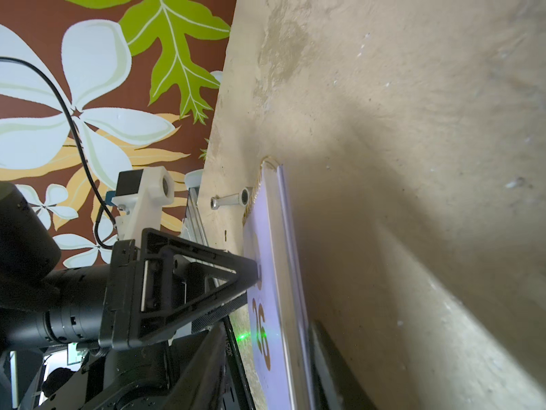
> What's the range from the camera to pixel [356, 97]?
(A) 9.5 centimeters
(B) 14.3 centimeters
B
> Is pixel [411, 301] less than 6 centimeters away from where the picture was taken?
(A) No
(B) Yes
A
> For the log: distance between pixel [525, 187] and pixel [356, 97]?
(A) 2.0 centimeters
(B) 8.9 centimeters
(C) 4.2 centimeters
B
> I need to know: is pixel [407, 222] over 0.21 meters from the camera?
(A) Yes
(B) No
B
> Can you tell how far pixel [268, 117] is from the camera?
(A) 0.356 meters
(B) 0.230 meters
B
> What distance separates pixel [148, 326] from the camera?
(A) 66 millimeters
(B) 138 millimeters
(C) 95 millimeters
B
